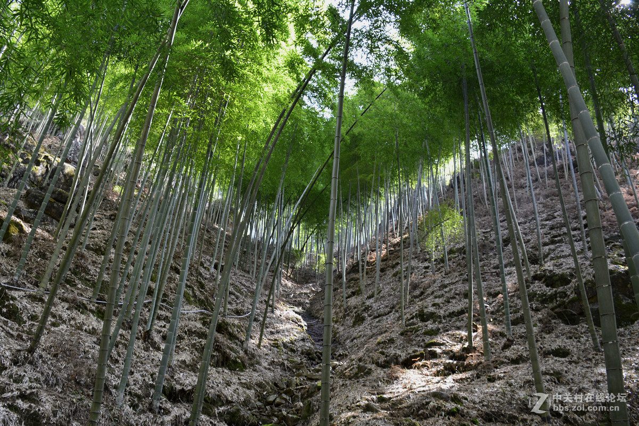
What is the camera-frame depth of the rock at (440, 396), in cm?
318.0
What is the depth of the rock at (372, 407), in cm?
331.4
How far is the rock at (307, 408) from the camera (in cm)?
386.9
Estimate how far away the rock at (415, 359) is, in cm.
464.8
